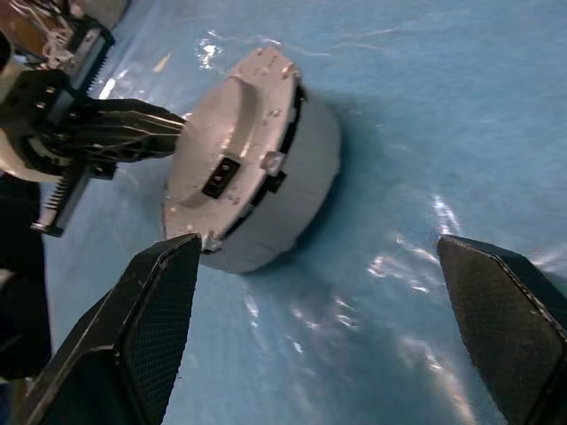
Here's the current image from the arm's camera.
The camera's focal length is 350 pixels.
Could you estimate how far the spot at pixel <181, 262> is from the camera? 0.083 m.
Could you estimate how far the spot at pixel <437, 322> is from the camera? 0.100 m.
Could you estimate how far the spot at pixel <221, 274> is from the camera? 0.168 m.
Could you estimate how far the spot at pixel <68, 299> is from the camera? 0.286 m.
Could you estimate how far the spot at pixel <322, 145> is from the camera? 0.127 m.
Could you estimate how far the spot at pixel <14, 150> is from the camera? 0.177 m.
